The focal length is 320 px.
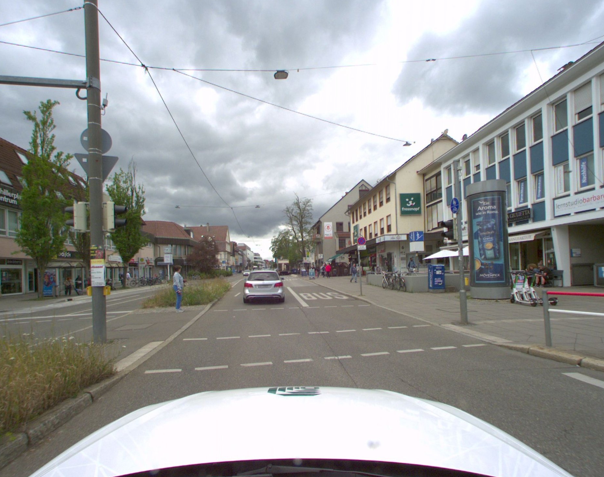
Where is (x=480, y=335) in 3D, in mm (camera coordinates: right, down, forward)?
(3808, 2056, 6763)

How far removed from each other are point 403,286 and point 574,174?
368 inches

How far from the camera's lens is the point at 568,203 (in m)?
16.0

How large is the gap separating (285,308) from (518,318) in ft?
23.4

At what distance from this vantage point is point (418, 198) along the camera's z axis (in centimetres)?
3029

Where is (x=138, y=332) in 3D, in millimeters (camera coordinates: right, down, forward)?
(-3905, 2223, 7223)

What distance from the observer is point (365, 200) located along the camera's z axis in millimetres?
40976

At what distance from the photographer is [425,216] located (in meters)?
30.3

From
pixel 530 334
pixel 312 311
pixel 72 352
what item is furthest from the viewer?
pixel 312 311

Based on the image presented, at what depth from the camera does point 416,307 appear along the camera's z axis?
11423mm

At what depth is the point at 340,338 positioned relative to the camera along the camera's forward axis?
255 inches

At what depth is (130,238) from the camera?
32534mm

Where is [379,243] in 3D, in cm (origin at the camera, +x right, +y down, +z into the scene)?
(727, 57, 3035)

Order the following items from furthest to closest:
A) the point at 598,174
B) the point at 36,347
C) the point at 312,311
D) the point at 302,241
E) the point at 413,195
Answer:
the point at 302,241, the point at 413,195, the point at 598,174, the point at 312,311, the point at 36,347

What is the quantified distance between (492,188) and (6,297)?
32.6 meters

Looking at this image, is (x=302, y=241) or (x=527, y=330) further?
(x=302, y=241)

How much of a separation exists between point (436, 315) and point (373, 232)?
28.9 metres

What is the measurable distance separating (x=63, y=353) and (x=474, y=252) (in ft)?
46.4

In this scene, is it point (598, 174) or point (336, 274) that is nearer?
point (598, 174)

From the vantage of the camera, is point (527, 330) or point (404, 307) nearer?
point (527, 330)

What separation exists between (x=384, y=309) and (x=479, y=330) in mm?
4026

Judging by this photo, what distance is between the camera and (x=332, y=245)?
2337 inches

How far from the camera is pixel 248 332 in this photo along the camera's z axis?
7.12 meters
